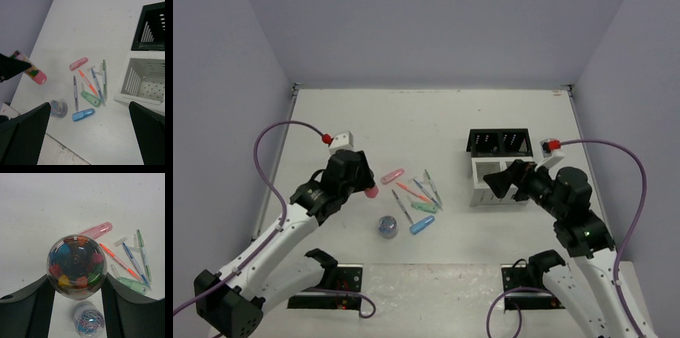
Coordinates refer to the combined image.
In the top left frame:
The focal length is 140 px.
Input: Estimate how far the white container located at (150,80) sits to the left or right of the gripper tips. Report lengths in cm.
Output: right: 14.9
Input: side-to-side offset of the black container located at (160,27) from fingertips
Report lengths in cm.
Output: right: 16.6
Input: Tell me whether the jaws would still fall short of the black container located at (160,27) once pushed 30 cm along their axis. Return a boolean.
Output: False
